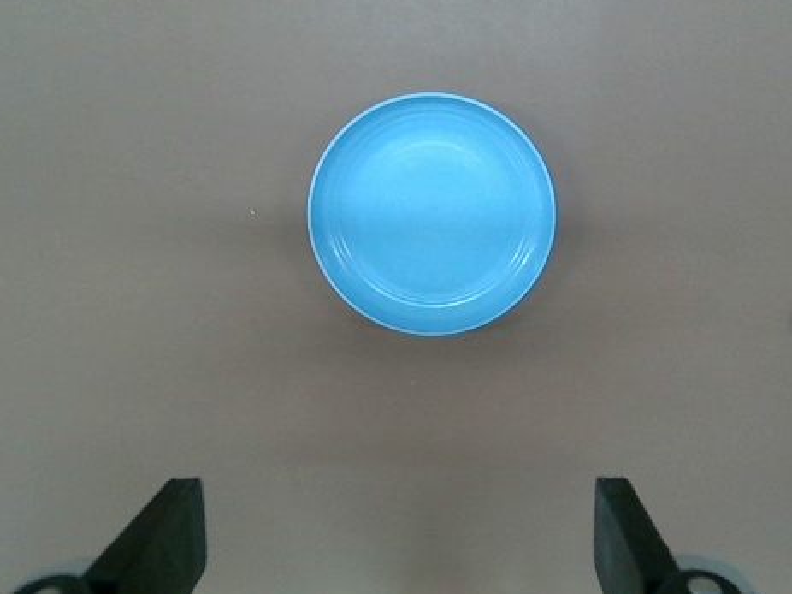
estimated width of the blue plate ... 0.197 m
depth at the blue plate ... 0.546 m
